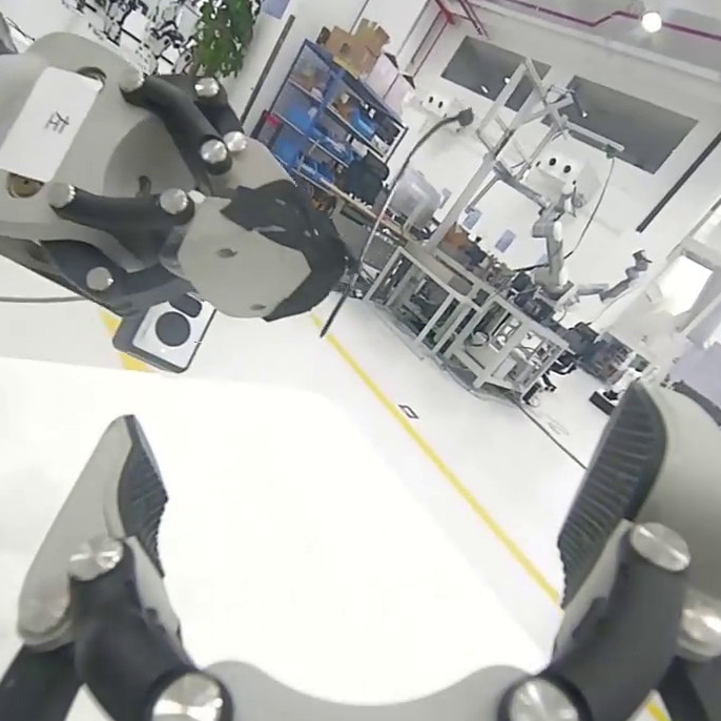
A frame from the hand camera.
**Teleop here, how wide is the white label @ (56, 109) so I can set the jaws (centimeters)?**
2.0 cm

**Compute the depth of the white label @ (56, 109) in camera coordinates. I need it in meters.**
0.150 m

